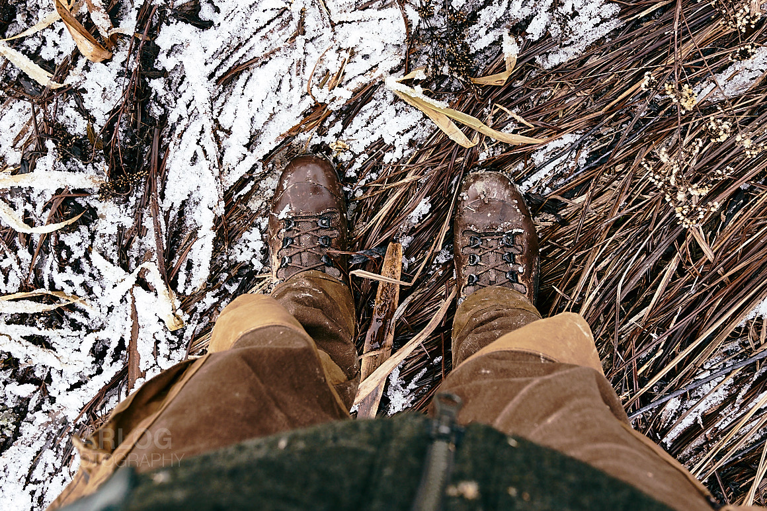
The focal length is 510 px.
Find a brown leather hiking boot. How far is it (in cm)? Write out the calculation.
Pixel: (494, 236)
Edges: (481, 172), (506, 287)
Apparent span = √((506 - 481)² + (287 - 172)²) = 118 px
Actual span ≈ 17.1 cm
Distance from the camera = focal length × actual span / apparent span = 510 × 17.1 / 118 = 73.9 cm
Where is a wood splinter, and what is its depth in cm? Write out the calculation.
Pixel: (381, 328)
Edges: (365, 416), (397, 242)
Apparent span = √((397 - 365)² + (416 - 242)²) = 177 px
Actual span ≈ 26.2 cm
Distance from the camera = focal length × actual span / apparent span = 510 × 26.2 / 177 = 75.5 cm
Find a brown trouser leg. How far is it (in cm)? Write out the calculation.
Pixel: (236, 382)
Edges: (52, 504), (354, 315)
Apparent span = √((354 - 52)² + (504 - 315)²) = 356 px
Actual span ≈ 33.0 cm
Distance from the camera = focal length × actual span / apparent span = 510 × 33.0 / 356 = 47.3 cm
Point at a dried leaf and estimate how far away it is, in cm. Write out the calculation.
Pixel: (459, 117)
Edges: (393, 91), (542, 142)
Apparent span = √((542 - 393)² + (142 - 91)²) = 157 px
Actual span ≈ 22.1 cm
Distance from the camera = focal length × actual span / apparent span = 510 × 22.1 / 157 = 71.8 cm
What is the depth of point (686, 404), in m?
0.71
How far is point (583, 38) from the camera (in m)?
0.71
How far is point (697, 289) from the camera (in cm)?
69.5
